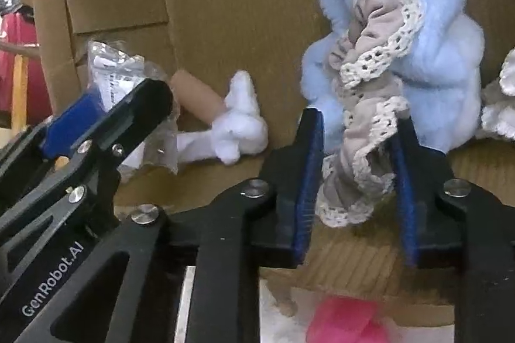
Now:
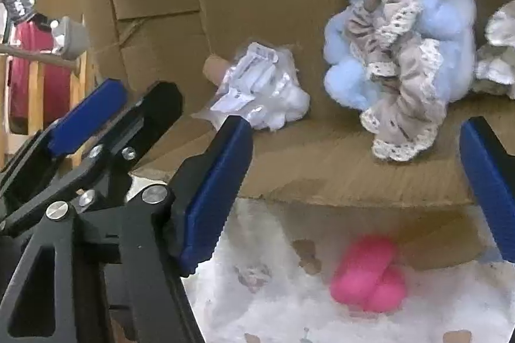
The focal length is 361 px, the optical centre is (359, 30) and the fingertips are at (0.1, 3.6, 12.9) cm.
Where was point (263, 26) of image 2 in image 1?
[233, 44]
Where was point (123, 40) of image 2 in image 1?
[80, 57]
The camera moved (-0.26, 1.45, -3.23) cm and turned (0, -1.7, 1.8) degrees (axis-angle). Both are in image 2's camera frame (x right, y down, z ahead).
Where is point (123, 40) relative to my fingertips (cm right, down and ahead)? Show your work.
Same point in image 1: (80, 57)
Lens distortion: too large to triangulate
Estimated depth ≈ 20.3 cm
Right of the camera ≈ -15.6 cm
Down from the camera ≈ 0.7 cm
From the fingertips = (right, down, depth) - fingertips = (-15.6, 0.7, 20.3) - (0.1, 3.6, 12.9) = (-15.7, -2.9, 7.4) cm
Between the fingers? no
